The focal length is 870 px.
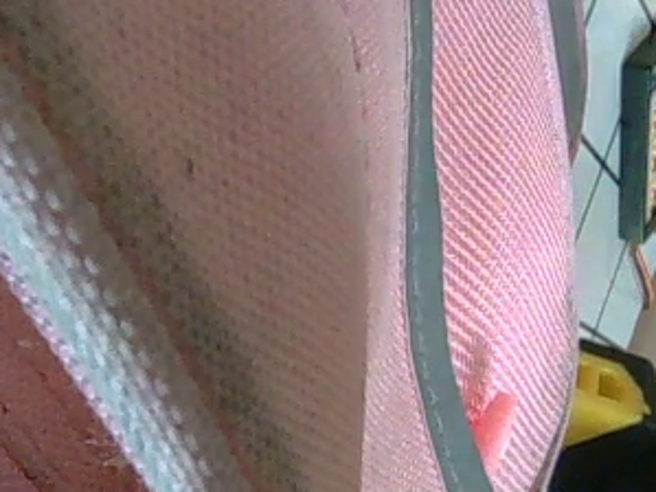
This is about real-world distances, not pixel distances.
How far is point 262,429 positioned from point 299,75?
3.0 centimetres

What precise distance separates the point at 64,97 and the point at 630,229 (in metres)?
0.634

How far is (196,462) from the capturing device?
0.064 metres

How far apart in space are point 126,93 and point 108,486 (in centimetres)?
3.7

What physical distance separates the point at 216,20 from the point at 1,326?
3.0 cm

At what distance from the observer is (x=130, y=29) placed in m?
0.061

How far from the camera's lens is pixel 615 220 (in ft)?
2.097

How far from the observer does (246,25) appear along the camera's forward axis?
0.070 m

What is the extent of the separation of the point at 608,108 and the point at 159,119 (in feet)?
1.824

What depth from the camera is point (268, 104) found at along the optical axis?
0.071 metres

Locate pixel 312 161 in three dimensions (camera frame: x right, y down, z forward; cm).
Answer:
(-0.1, -0.7, 7.4)

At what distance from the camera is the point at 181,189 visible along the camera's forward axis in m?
0.064

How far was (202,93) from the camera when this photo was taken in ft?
0.217

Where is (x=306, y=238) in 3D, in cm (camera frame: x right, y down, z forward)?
(-0.2, -0.1, 7.3)

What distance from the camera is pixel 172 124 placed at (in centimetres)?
6.4

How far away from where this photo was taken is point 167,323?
63 mm

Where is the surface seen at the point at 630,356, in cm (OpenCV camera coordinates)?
(10.4, 3.8, 30.2)
